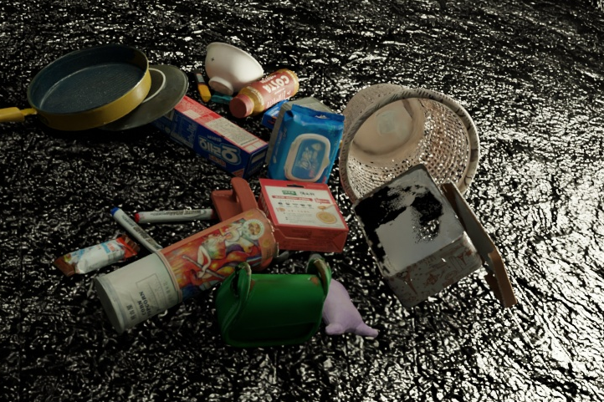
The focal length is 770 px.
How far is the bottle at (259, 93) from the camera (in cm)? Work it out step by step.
Edges: (230, 111), (297, 77)
Actual size parallel to the image plane ≈ 14.2 cm
Size in pixels = √((297 − 230)² + (111 − 77)²) = 75 px
Distance from the camera = focal length × actual size / size in pixels = 770 × 14.2 / 75 = 145.8 cm
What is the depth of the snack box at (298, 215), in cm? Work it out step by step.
Edges: (267, 217), (343, 217)
Actual size parallel to the image plane ≈ 11.2 cm
Size in pixels = 343 − 267 = 76 px
Distance from the camera = focal length × actual size / size in pixels = 770 × 11.2 / 76 = 113.5 cm
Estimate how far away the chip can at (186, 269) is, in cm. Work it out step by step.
Edges: (102, 307), (272, 229)
Actual size parallel to the image plane ≈ 22.6 cm
Size in pixels = √((272 − 102)² + (307 − 229)²) = 187 px
Distance from the camera = focal length × actual size / size in pixels = 770 × 22.6 / 187 = 93.1 cm
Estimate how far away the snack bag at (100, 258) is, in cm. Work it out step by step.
Edges: (59, 269), (135, 243)
Actual size parallel to the image plane ≈ 10.3 cm
Size in pixels = √((135 − 59)² + (269 − 243)²) = 80 px
Distance from the camera = focal length × actual size / size in pixels = 770 × 10.3 / 80 = 99.1 cm
